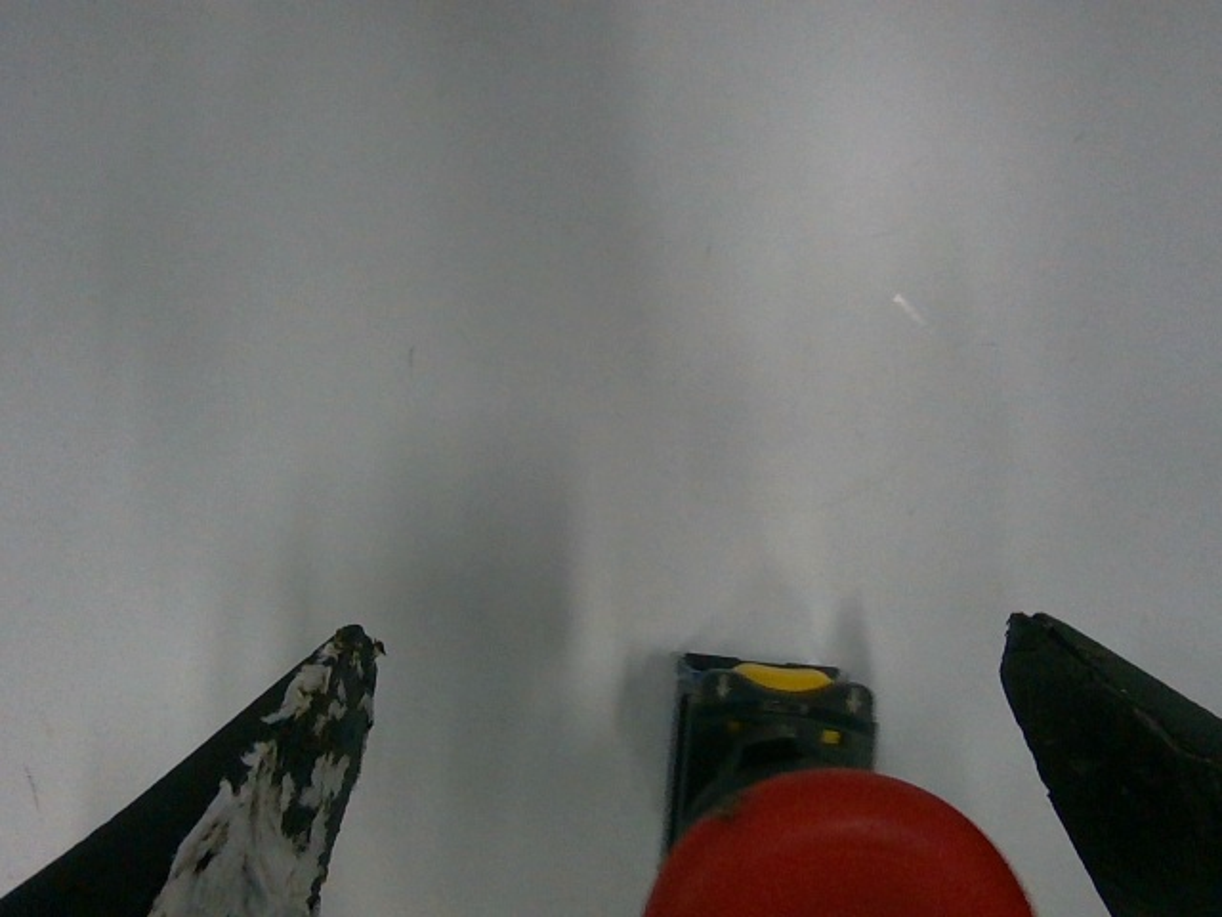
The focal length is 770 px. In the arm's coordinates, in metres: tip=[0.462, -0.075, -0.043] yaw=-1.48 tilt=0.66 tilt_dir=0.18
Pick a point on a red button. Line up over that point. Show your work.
Red button: at (837, 854)
Where the gripper would land: (689, 625)
Error right in the image ~ 0.012 m
Error up in the image ~ -0.014 m
Image right, in the arm's axes = (cos(yaw), sin(yaw)) = (cos(-1.48), sin(-1.48)) = (0.091, -0.996)
Image up, in the arm's axes = (-sin(yaw), cos(yaw)) = (0.996, 0.091)
Move = error right * image right + error up * image up = 0.012 * (0.091, -0.996) + (-0.014) * (0.996, 0.091) = (-0.013, -0.013) m
New position = tip + move = (0.462, -0.075) + (-0.013, -0.013) = (0.449, -0.088) m
Length of the move = sqrt((-0.013)**2 + (-0.013)**2) = 0.018 m
Lined up before the move (within 0.02 m)? 0.018 < 0.02, so yes
